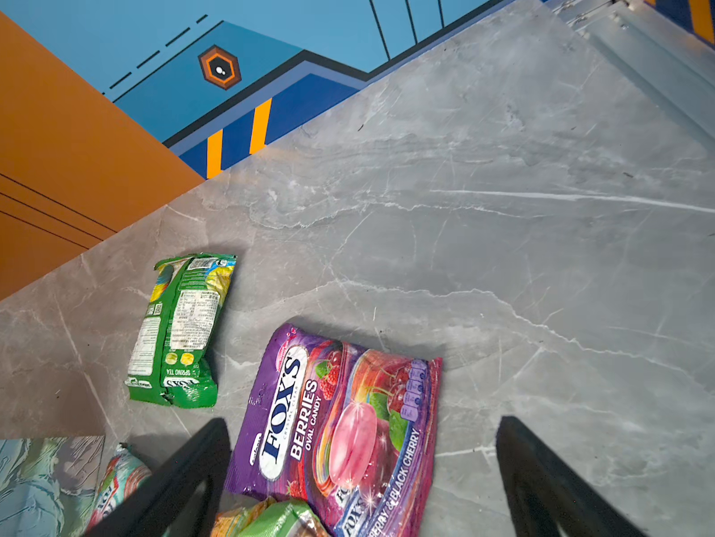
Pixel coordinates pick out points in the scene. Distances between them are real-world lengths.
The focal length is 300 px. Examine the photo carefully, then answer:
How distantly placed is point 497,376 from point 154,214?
0.548m

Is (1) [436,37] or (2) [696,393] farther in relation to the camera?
(1) [436,37]

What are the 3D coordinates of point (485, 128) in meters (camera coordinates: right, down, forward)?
(0.131, -0.134, 0.302)

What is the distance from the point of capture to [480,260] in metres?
0.255

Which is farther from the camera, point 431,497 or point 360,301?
point 360,301

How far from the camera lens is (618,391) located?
0.189 meters

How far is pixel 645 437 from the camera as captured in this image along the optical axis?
0.582 ft

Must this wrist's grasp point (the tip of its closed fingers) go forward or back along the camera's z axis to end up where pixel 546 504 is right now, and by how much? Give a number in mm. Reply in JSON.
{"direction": "back", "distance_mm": 24}

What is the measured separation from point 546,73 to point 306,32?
0.264m

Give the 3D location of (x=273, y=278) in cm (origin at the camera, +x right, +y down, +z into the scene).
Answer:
(-9.5, 1.0, 34.3)

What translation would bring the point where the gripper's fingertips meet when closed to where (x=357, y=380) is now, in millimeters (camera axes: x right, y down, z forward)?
(0, 32, 137)

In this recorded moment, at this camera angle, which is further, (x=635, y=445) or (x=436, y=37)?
(x=436, y=37)

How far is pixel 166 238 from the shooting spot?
0.464m

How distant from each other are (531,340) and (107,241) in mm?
658

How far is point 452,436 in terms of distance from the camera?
0.217 metres

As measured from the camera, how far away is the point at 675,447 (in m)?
0.171

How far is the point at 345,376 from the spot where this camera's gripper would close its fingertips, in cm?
14.5

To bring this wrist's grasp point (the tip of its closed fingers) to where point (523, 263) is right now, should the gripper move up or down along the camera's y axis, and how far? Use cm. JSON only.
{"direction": "up", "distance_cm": 5.2}

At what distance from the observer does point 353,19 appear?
340mm

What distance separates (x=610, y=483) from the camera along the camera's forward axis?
0.580 ft

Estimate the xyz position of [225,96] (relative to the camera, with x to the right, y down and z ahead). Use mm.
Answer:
(-168, -207, 383)

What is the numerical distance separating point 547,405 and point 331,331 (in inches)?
6.97

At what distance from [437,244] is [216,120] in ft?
1.107

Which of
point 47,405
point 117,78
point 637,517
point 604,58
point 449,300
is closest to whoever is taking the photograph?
point 637,517

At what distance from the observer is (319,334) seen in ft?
0.959

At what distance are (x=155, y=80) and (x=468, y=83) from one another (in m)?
0.364

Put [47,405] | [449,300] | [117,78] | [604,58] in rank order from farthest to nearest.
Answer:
[47,405], [117,78], [604,58], [449,300]
